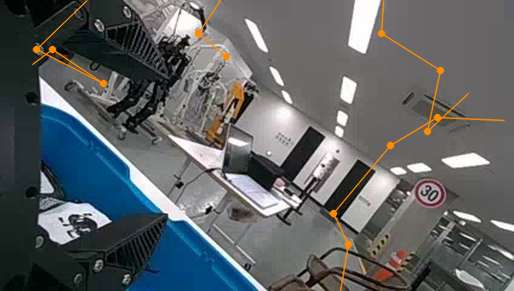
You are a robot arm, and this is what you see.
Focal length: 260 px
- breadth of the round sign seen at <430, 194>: 0.50 metres.
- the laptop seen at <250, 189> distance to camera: 1.24 metres.
